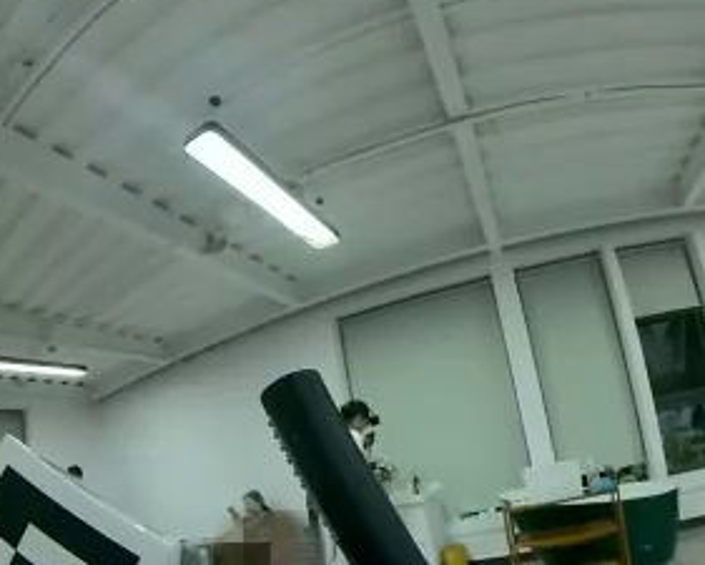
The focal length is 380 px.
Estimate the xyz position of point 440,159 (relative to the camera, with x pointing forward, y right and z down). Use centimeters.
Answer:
(249.3, 50.9, -79.1)

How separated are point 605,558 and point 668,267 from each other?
260.0 cm

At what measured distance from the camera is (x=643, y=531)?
143.4 cm

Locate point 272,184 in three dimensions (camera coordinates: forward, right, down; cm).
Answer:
(212.4, -40.9, -49.6)

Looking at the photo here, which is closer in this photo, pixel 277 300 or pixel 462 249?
pixel 462 249

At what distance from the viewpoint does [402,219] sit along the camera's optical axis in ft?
10.004

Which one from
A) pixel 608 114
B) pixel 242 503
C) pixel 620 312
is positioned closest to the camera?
pixel 608 114

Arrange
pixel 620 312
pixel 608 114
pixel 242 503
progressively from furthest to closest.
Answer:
1. pixel 242 503
2. pixel 620 312
3. pixel 608 114

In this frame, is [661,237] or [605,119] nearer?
[605,119]

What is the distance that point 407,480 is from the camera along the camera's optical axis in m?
2.936

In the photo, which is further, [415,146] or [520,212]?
[520,212]

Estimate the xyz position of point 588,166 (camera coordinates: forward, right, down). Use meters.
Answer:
(2.501, 1.576, -0.944)

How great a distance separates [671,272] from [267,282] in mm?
3475

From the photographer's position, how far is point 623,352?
2546mm

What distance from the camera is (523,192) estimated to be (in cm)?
277.4

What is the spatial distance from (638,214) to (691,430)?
1904 millimetres

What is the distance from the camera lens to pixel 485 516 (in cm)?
248.4

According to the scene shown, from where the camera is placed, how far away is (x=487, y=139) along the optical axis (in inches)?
91.81

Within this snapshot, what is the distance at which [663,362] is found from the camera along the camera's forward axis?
2418mm

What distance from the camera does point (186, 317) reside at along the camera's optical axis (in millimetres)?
3999

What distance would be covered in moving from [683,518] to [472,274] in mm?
2753

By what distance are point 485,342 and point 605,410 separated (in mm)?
1182

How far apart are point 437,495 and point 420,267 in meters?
1.907
